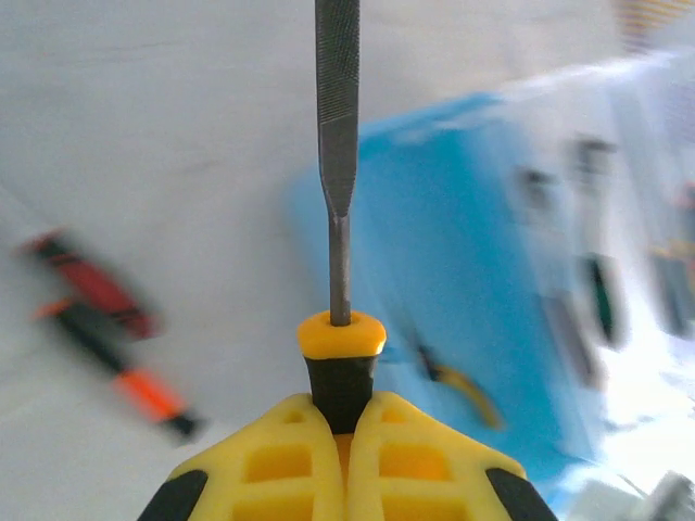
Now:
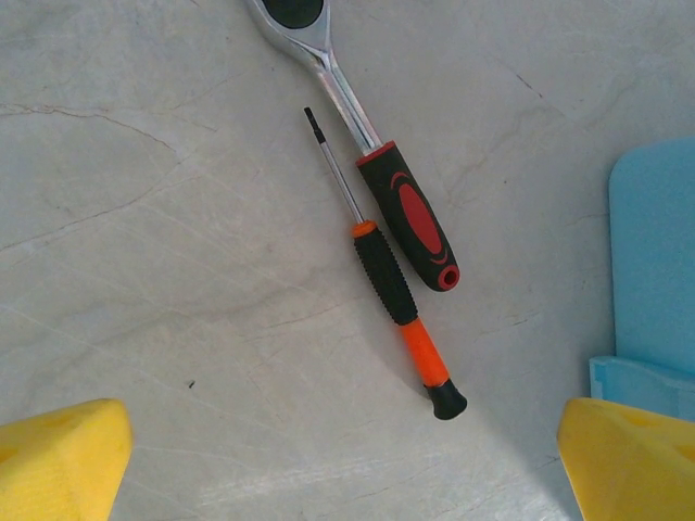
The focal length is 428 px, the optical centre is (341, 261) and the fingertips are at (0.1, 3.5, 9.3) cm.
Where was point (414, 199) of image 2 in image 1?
[89, 273]
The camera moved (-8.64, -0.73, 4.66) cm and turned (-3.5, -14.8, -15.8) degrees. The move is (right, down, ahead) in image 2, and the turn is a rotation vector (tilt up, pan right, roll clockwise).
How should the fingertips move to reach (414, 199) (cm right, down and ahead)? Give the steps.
Same point in image 1: (89, 273)
Lens distortion: small
With the camera's turn undone = (89, 273) rotated by (3.5, 14.8, 15.8) degrees = (228, 199)
Disparity in x = 228 - 414 = -186 px
Pixels from centre = 228 - 341 = -113 px
Depth = (focal length * move right - pixels from centre * move ahead) / disparity = (428 * (-8.64) - (-113) * 4.66) / (-186) = (-3697.92 - (-526.58)) / (-186) = -3171.34 / (-186) = 17.1 cm
Right of the camera = (x - centre x) * depth / focal length = (414 - 341) * 17.1 / 428 = 2.9 cm
Down from the camera = (y - centre y) * depth / focal length = (199 - 261) * 17.1 / 428 = -2.5 cm
From the fingertips = (right, down, depth) - fingertips = (2.9, -2.5, 17.1) - (0.1, 3.5, 9.3) = (2.8, -6.0, 7.8) cm
Between the fingers? no
